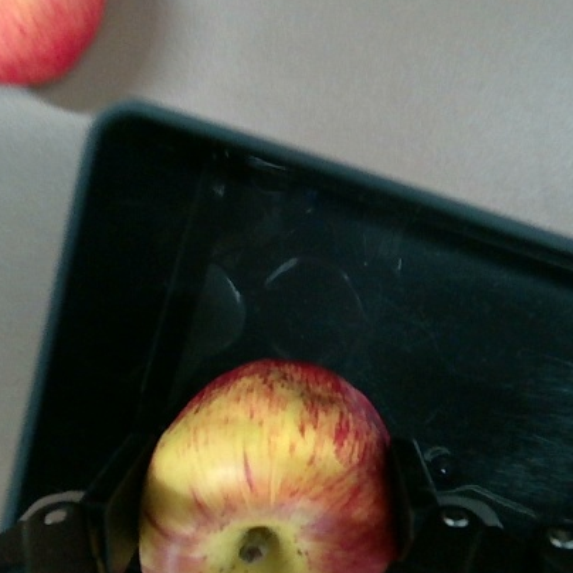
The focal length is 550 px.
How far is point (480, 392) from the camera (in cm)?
25.8
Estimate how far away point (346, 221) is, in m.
0.248
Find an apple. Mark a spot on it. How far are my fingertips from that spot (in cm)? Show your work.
Where the fingertips would meet: pixel (270, 479), depth ~ 16.4 cm
Apple: pixel (270, 491), depth ~ 12.2 cm
Forward = object depth - fingertip depth = 12.2 - 16.4 = -4.2 cm
Right of the fingertips ~ 0.3 cm
Down from the fingertips ~ -1.3 cm
Straight-line distance = sqrt(forward**2 + right**2 + down**2) = sqrt((-4.2)**2 + 0.3**2 + (-1.3)**2) = 4.4 cm
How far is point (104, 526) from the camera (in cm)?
11.8
